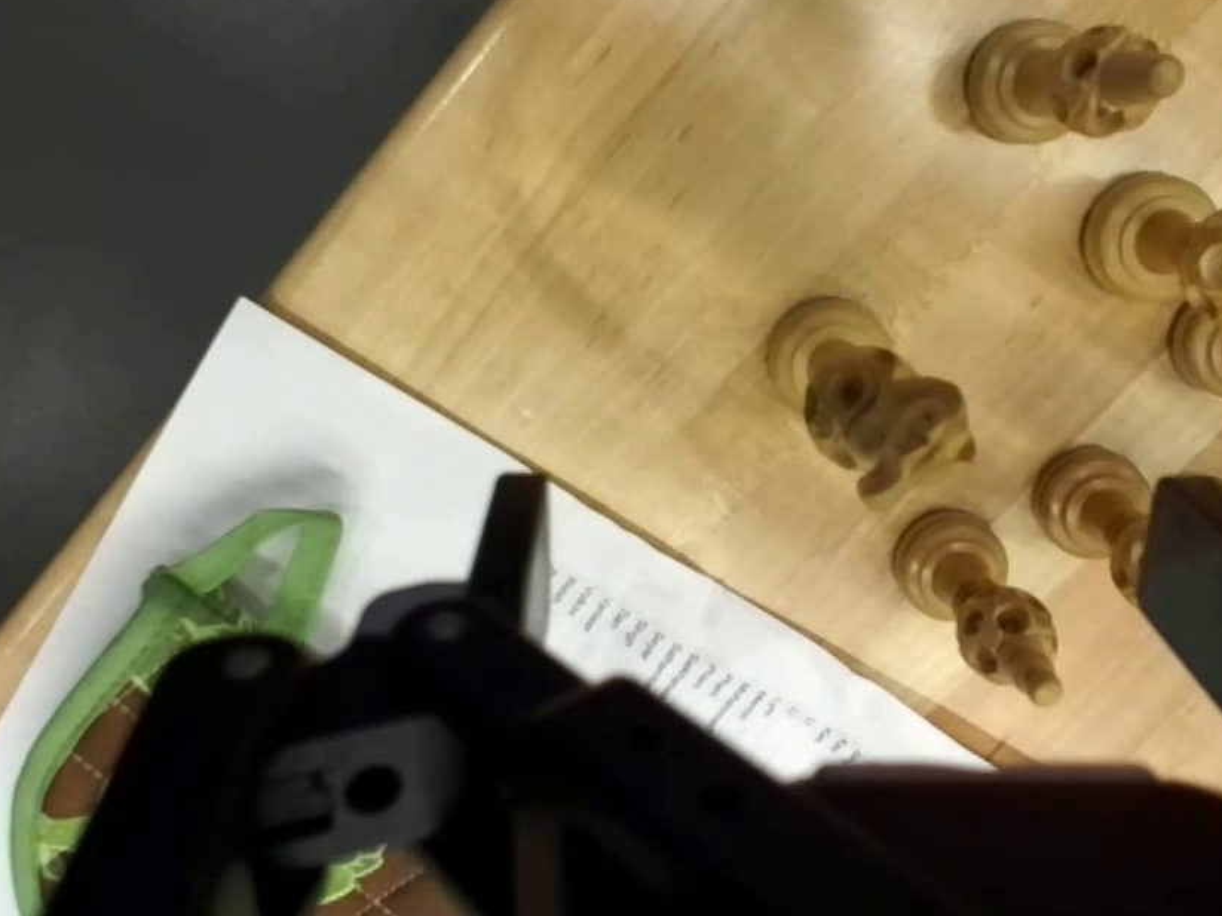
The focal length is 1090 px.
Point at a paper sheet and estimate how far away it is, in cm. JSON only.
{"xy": [296, 434], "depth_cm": 27.4}
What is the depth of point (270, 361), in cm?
26.8
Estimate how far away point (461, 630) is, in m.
0.112
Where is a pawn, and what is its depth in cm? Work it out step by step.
Position in the image: (1060, 80)
Opposite edges: (1075, 31), (1075, 131)
Size in pixels = 131 - 31 = 100 px
Physical size ~ 1.9 cm
Distance from the camera = focal length * physical size / size in pixels = 1090 * 1.9 / 100 = 20.7 cm
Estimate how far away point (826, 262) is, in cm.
26.6
